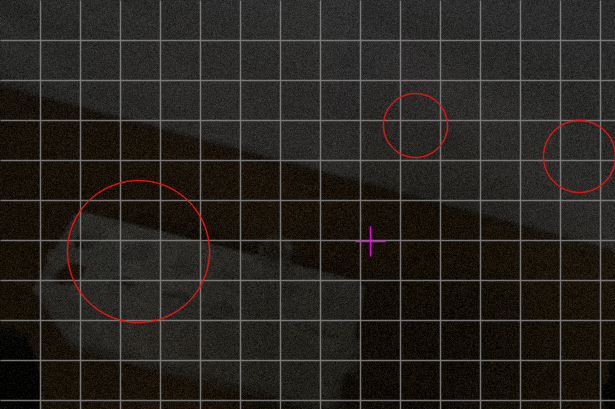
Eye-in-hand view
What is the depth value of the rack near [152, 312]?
0.327 m.

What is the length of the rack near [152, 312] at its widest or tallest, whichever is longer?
0.182 m.

